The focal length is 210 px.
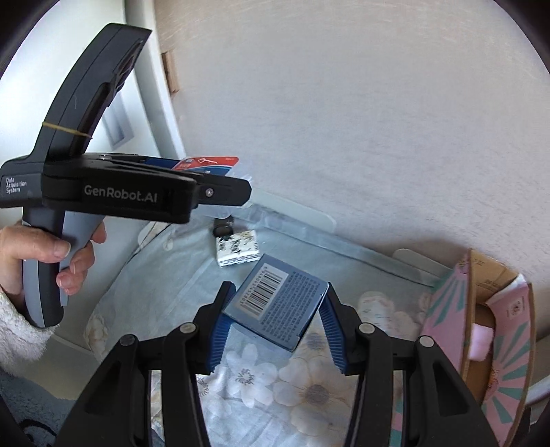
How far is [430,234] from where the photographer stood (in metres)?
0.212

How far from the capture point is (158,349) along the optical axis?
2.50 inches

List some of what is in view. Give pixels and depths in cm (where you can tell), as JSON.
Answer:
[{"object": "small white patterned box", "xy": [237, 249], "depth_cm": 29.2}, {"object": "small blue carton", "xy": [278, 305], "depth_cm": 9.0}, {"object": "floral bedsheet", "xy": [303, 384], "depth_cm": 18.3}, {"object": "open pink cardboard box", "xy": [481, 337]}]

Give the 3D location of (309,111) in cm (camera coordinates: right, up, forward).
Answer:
(3.8, 13.1, 20.0)

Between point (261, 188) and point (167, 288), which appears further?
point (261, 188)

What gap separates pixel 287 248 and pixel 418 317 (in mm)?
216

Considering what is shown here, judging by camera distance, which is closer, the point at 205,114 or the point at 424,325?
the point at 424,325

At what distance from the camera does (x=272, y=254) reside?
300 mm

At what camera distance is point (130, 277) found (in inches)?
11.07

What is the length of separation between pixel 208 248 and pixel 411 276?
1.002 ft

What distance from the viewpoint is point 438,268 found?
229 millimetres

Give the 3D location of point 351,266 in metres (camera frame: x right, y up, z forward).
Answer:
(0.107, -0.048, 0.279)

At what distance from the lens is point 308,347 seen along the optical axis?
0.692ft

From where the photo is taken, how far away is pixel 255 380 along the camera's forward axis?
7.50 inches

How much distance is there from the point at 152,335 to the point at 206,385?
4.04 inches

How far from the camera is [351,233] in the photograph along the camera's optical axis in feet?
0.959

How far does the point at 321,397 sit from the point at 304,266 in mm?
173
